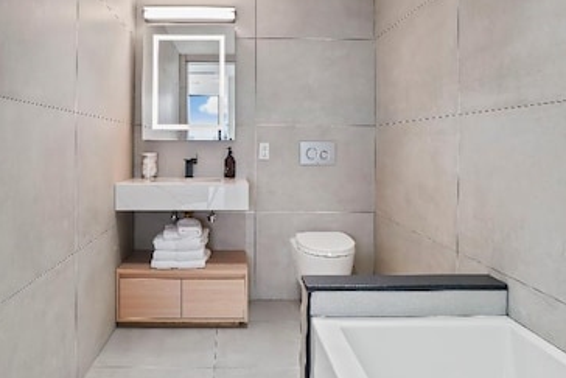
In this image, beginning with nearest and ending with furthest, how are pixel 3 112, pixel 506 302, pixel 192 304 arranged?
1. pixel 3 112
2. pixel 506 302
3. pixel 192 304

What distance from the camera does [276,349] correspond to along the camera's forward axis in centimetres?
290

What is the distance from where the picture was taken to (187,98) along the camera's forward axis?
11.3ft

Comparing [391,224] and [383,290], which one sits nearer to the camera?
[383,290]

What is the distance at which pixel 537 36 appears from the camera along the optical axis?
168cm

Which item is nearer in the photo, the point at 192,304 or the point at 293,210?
the point at 192,304

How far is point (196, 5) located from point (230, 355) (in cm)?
238

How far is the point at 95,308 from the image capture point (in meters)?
2.60

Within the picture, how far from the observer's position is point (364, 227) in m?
3.71

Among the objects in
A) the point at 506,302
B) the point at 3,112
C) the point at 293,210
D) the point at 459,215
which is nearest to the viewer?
the point at 3,112

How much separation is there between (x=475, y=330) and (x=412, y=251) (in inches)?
43.4

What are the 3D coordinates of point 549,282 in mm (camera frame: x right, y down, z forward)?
(841, 287, 1689)

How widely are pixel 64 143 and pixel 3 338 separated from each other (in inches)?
32.1

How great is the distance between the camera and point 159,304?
3073 millimetres

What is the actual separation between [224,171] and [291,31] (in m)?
1.15

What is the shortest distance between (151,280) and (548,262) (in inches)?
86.3

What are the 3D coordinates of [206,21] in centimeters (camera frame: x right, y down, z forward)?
(-56, -122, 338)

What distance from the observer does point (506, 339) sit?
1812 millimetres

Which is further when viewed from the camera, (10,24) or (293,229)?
(293,229)

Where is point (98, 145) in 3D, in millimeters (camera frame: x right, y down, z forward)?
(-1002, -237, 2531)

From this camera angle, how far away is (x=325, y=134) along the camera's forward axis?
11.9 ft

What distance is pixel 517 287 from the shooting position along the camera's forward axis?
6.15ft

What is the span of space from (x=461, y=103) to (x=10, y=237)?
1924 mm
